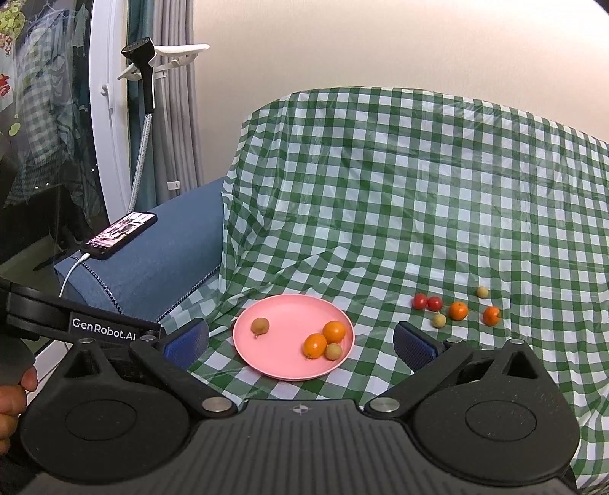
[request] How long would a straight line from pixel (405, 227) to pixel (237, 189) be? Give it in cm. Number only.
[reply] 43.8
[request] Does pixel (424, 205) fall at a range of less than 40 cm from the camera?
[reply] no
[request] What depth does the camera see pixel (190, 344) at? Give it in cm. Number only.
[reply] 11.0
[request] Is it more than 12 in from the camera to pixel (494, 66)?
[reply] yes
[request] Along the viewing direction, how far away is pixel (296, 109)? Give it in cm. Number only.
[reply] 77.7
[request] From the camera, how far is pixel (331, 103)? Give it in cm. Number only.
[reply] 74.4
